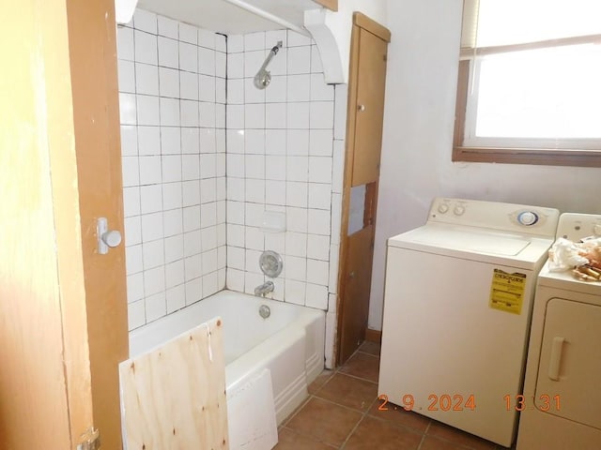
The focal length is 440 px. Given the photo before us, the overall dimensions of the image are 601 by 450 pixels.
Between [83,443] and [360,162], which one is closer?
[83,443]

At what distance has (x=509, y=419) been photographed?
178 cm

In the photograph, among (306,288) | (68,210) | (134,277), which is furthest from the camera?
(306,288)

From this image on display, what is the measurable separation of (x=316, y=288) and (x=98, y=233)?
1.54m

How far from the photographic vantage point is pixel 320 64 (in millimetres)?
2236

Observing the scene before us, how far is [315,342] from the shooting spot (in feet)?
7.70

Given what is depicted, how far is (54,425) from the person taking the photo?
3.58 feet

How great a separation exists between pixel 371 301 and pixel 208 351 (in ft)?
4.91

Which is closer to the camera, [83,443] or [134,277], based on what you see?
[83,443]

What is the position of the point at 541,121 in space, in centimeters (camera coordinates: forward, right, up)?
(217, 120, 52)

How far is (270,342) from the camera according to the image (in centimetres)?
205

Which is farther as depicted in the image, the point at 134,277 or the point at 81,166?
the point at 134,277

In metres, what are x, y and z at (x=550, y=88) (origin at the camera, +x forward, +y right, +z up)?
(2.12, 1.22, 0.67)

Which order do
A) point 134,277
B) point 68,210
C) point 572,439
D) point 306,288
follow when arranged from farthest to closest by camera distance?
point 306,288 > point 134,277 > point 572,439 > point 68,210

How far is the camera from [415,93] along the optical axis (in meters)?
2.44

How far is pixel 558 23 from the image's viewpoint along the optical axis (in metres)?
2.06

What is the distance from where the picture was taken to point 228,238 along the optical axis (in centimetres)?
268

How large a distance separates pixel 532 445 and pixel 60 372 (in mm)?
1702

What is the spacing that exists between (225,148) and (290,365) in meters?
1.29

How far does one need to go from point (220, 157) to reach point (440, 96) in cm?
128

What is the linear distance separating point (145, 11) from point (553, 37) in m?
1.91

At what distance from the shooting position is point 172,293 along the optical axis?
7.59 feet

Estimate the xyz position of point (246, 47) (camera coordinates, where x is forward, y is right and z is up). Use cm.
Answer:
(241, -30, 98)
